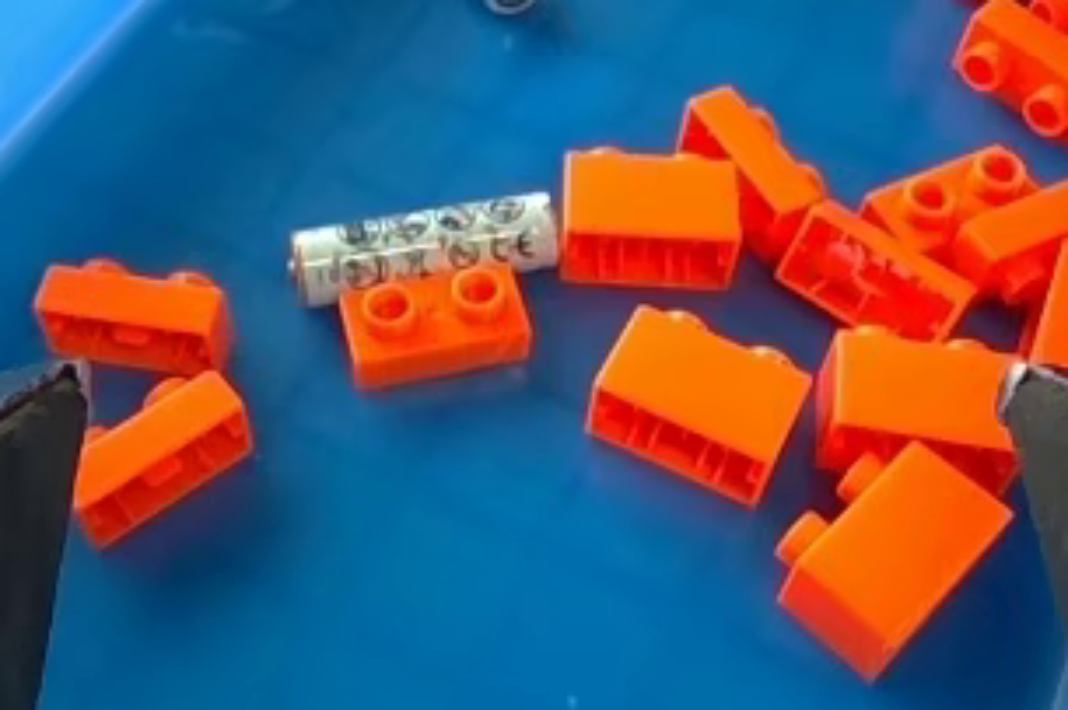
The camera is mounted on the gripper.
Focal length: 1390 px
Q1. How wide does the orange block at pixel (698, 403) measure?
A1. Around 2.9 cm.

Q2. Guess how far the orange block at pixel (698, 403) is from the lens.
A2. Around 20.9 cm.

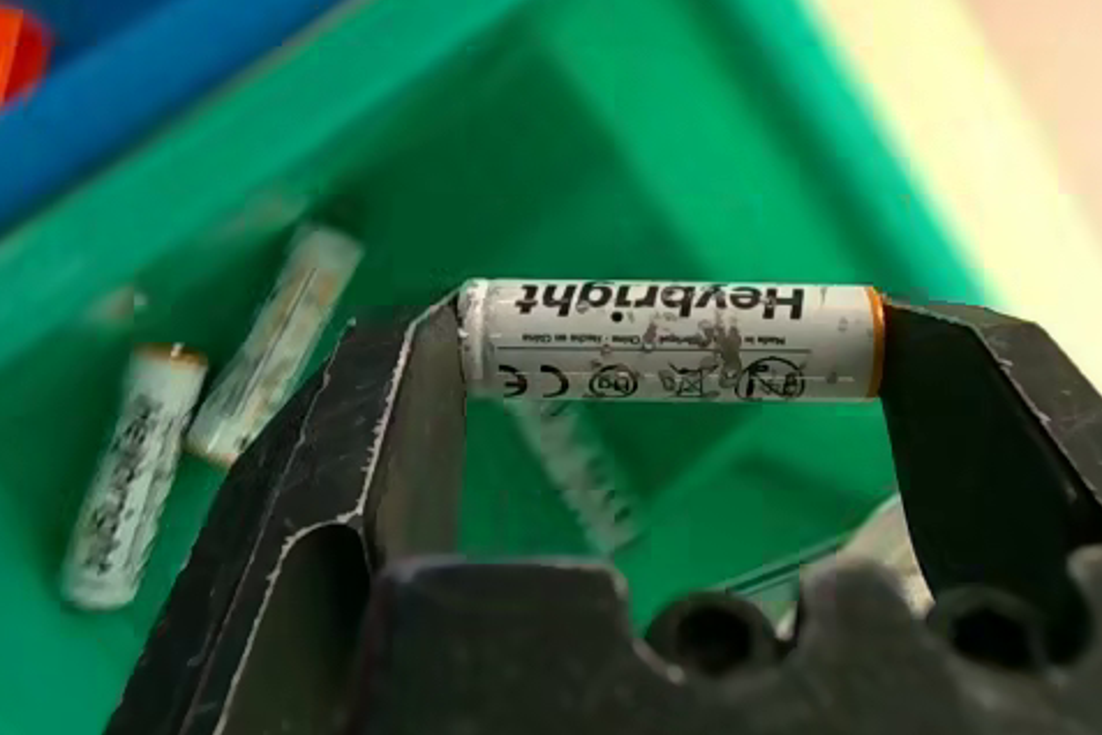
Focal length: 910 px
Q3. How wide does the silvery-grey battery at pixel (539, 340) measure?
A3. Around 1.4 cm.

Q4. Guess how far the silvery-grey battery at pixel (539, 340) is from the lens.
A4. Around 10.3 cm.

